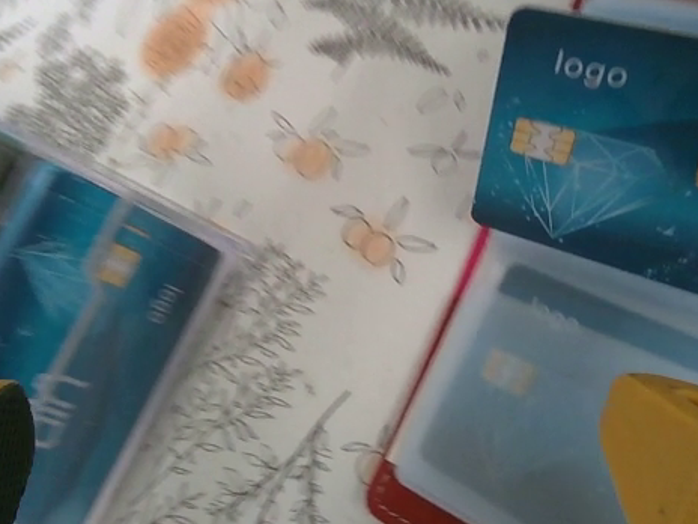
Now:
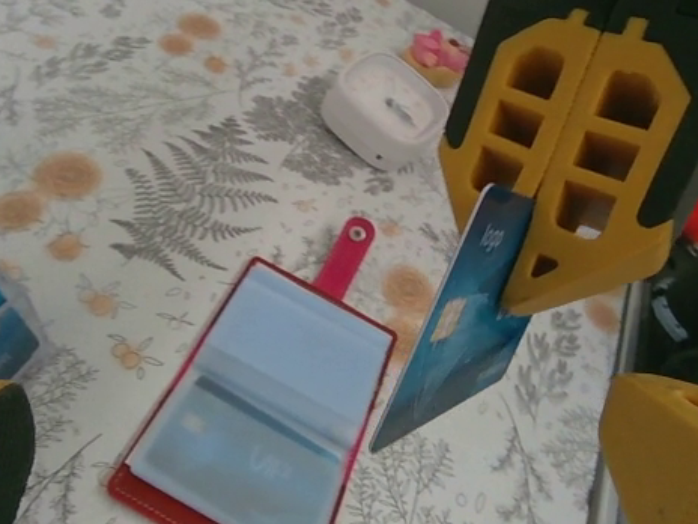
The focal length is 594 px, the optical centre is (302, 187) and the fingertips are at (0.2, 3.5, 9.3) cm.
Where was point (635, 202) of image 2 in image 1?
out of view
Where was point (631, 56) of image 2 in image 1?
out of view
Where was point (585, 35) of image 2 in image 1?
out of view
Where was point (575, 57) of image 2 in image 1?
out of view
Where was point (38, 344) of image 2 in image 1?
[219, 253]
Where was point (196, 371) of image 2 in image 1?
[499, 258]
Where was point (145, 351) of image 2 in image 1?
[399, 227]
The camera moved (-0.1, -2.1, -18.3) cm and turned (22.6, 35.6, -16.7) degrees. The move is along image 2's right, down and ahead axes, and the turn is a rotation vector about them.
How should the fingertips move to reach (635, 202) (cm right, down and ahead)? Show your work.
Match in image 1: out of view, so can't triangulate
Depth by eye: about 11.6 cm
Right of the camera = (x - centre x) * depth / focal length = (635 - 302) * 11.6 / 594 = 6.5 cm
Down from the camera = (y - centre y) * depth / focal length = (202 - 187) * 11.6 / 594 = 0.3 cm
Offset = (right, down, depth) - fingertips = (6.5, 0.3, 11.6) - (0.2, 3.5, 9.3) = (6.3, -3.2, 2.3) cm
Between the fingers? no
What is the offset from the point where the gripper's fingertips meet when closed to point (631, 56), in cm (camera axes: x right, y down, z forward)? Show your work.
Match in image 1: out of view, so can't triangulate
Depth by eye: about 11.7 cm
Right of the camera = (x - centre x) * depth / focal length = (631 - 302) * 11.7 / 594 = 6.5 cm
Down from the camera = (y - centre y) * depth / focal length = (56 - 187) * 11.7 / 594 = -2.6 cm
Offset = (right, down, depth) - fingertips = (6.5, -2.6, 11.7) - (0.2, 3.5, 9.3) = (6.3, -6.1, 2.4) cm
Between the fingers? no
